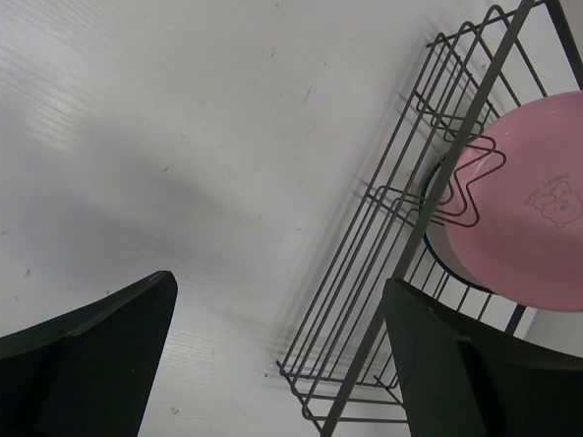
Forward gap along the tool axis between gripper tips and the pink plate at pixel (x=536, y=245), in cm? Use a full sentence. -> Depth-wise, along the approach, the pink plate lies in front of the fingers by 15 cm.
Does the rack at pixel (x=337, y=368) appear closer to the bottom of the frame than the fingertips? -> Yes.
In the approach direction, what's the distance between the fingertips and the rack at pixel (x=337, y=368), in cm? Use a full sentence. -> Along the tool axis, the rack sits beyond the tool tip by 9 cm.
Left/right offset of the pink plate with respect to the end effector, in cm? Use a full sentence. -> The lateral shift required before the jaws line up with the pink plate is 24 cm to the right.
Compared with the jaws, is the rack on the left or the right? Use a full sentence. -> Relative to the end effector, the rack falls on the right.
